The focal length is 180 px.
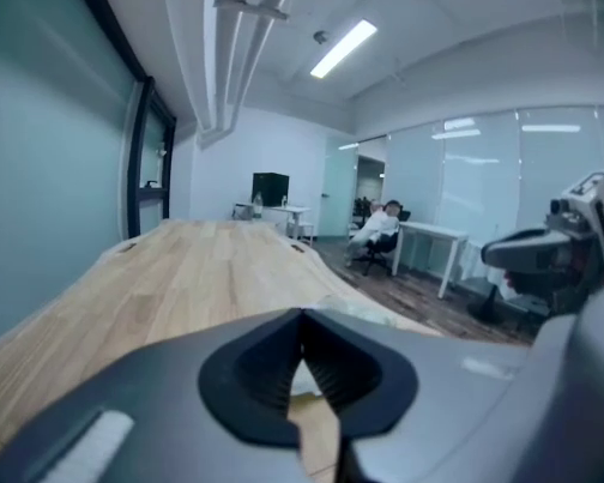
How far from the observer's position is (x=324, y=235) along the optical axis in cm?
415.4

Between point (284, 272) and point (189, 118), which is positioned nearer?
point (284, 272)

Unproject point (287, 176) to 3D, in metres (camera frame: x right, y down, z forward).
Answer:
(-0.231, -1.003, 2.671)

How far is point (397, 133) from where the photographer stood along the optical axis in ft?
9.680

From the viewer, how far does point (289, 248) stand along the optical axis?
781mm

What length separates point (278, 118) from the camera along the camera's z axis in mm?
3080

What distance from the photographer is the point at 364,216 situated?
4322 millimetres

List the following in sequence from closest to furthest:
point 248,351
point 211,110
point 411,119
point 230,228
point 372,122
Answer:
point 248,351
point 230,228
point 211,110
point 411,119
point 372,122

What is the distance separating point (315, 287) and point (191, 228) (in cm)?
83.2

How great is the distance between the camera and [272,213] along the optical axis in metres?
3.505

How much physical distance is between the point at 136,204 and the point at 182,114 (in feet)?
4.114

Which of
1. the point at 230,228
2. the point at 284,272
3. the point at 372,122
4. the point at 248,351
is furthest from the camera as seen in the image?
the point at 372,122

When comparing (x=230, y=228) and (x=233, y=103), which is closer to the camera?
(x=230, y=228)

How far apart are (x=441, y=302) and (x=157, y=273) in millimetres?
2529

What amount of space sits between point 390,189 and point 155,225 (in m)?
3.823

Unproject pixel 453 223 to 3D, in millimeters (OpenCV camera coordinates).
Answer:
(2243, -215, 2223)

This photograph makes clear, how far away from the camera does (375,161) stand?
377.3cm

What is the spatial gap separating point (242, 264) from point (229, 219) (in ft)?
9.418

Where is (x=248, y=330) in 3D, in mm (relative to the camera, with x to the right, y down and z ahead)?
(-24, 41, 79)

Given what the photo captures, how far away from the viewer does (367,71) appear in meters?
2.488

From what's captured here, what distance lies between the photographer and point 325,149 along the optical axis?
12.065 feet

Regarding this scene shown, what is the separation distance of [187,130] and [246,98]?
172.9 cm

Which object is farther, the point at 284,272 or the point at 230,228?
the point at 230,228
